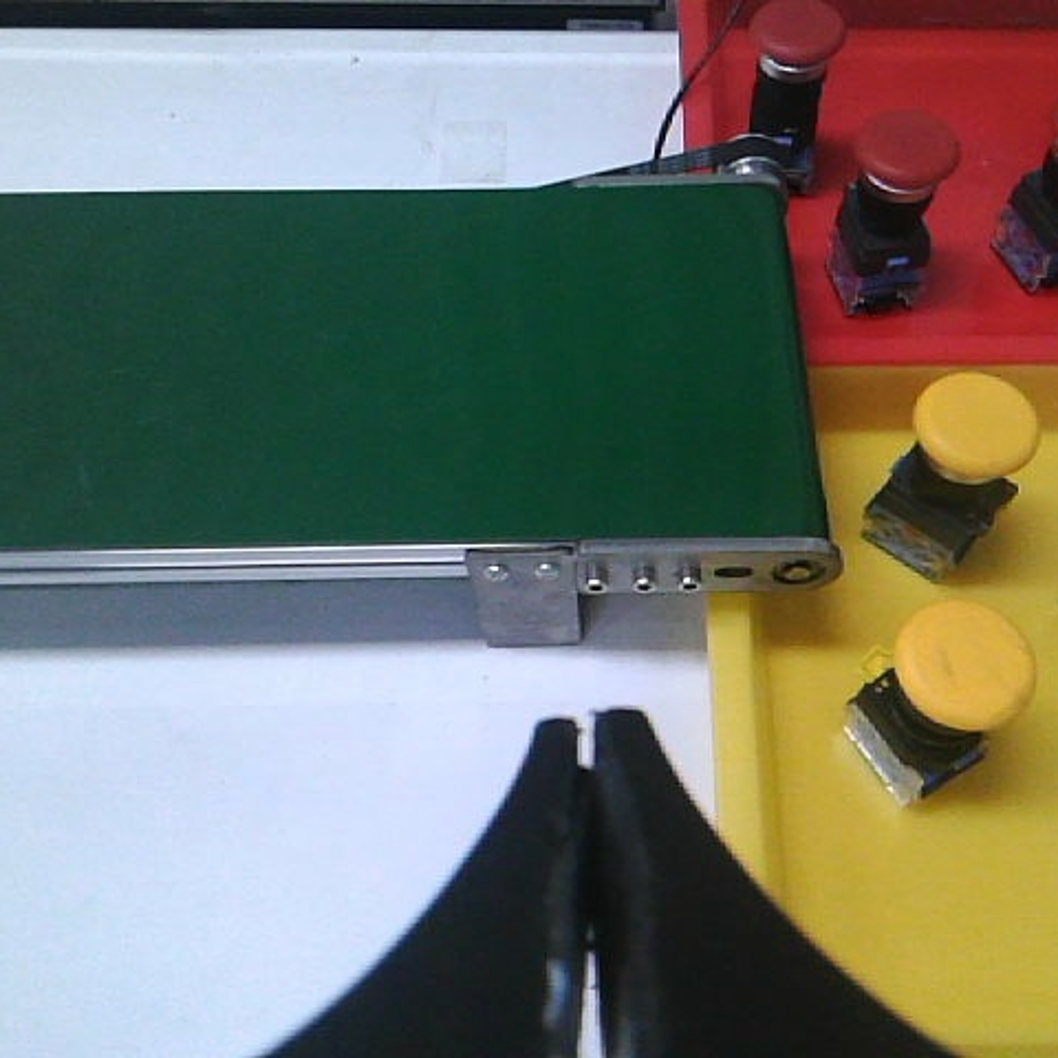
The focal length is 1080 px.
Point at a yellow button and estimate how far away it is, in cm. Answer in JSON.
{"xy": [964, 662], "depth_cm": 29.8}
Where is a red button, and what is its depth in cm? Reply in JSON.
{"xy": [803, 38], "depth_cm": 43.2}
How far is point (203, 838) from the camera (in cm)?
35.3
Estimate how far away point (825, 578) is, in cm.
33.8
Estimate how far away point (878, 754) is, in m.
0.35
